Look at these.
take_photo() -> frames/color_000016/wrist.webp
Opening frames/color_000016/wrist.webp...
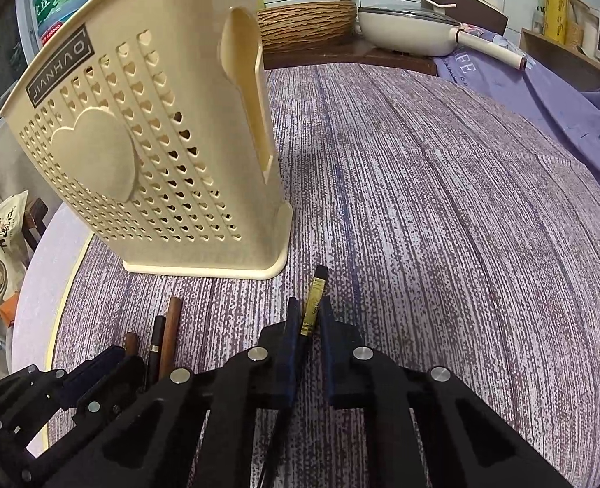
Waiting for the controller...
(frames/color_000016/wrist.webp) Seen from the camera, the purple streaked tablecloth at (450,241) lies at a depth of 14.2 cm.
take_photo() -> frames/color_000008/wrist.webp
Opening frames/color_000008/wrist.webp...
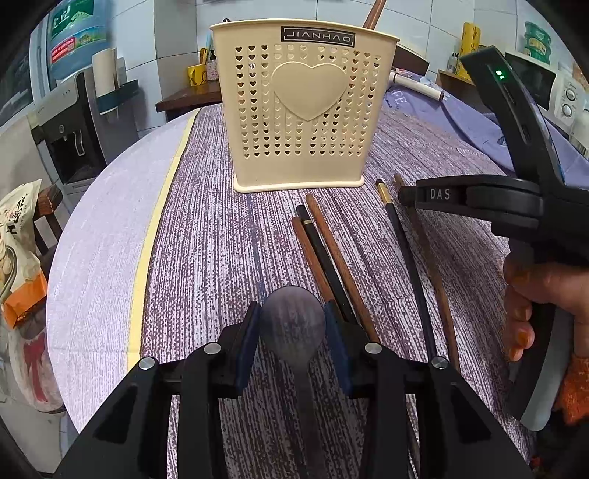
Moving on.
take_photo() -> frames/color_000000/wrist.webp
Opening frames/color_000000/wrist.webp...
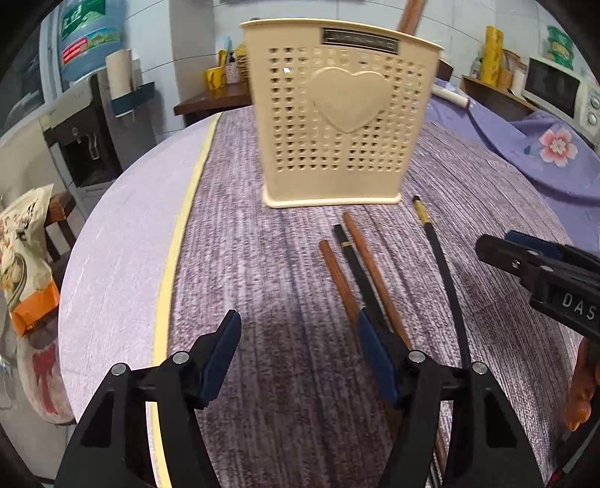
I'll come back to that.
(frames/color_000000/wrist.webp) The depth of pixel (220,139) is 30.8 cm.
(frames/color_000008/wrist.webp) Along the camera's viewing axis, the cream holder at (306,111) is 15.3 cm out.
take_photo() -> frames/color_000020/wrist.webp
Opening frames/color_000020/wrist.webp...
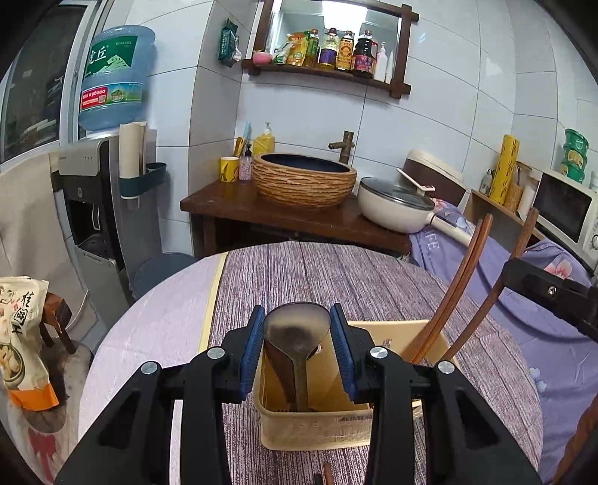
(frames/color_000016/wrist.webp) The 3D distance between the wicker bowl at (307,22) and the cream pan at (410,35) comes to 25.8 cm.
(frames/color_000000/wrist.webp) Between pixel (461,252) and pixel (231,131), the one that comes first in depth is pixel (461,252).
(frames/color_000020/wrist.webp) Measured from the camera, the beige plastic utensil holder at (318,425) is 10.9 cm away.
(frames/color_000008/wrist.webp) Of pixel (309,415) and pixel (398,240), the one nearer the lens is pixel (309,415).
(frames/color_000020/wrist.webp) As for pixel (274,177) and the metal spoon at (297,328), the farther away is pixel (274,177).
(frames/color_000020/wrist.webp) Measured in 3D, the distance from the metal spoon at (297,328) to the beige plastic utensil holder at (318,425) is 6.8 cm.
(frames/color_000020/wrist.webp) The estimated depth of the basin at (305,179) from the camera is 66.3 cm.
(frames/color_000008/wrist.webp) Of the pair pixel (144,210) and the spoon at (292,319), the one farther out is pixel (144,210).
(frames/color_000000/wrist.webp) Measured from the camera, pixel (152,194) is 22.6 cm away.
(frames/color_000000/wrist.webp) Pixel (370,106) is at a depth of 13.3 cm.
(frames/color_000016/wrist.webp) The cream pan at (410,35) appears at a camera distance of 39.3 cm.
